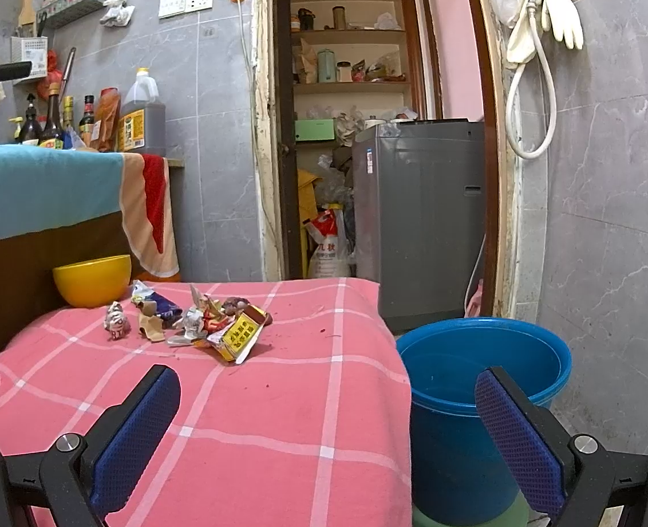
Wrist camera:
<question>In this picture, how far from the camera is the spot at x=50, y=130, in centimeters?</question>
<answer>62cm, roughly.</answer>
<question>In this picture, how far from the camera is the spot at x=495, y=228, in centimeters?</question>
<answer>96cm, roughly.</answer>
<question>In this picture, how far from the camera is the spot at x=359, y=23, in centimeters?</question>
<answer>184cm, roughly.</answer>
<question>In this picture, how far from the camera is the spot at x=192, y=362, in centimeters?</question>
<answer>29cm, roughly.</answer>
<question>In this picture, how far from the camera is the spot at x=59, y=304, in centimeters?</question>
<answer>43cm, roughly.</answer>
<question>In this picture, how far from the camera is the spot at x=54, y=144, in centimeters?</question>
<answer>63cm, roughly.</answer>
